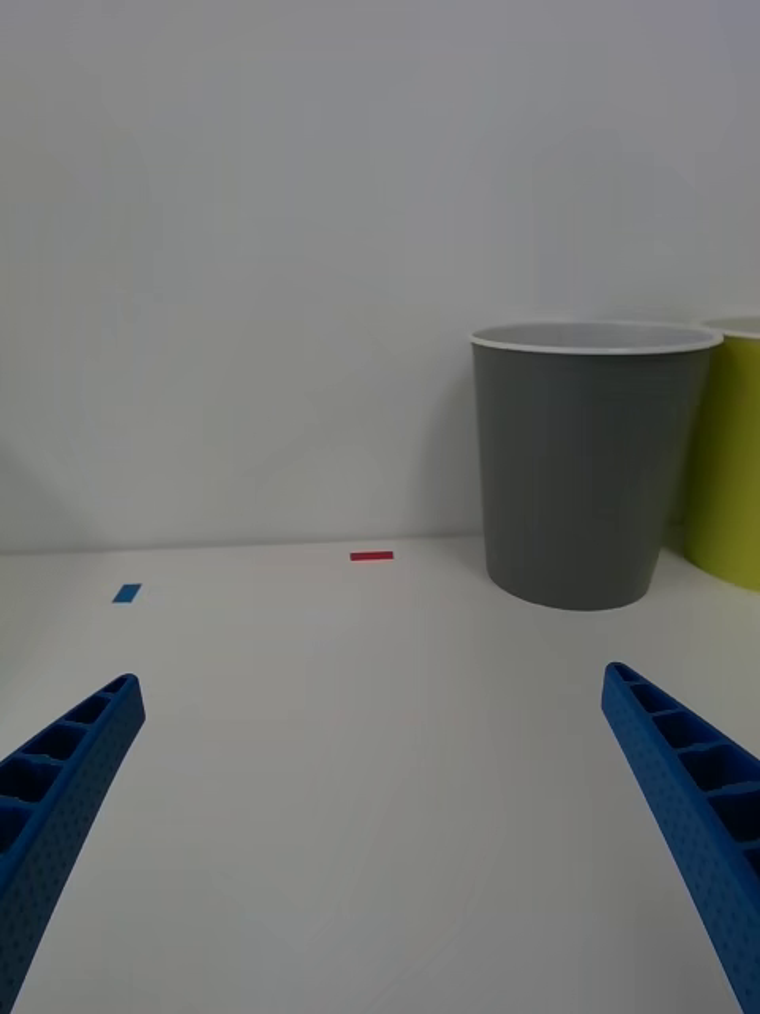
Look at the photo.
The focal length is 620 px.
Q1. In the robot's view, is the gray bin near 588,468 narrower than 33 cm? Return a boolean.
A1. true

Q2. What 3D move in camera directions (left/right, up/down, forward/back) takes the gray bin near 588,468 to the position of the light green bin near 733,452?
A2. 14.9 cm to the right, then 1.8 cm up, then 6.1 cm forward

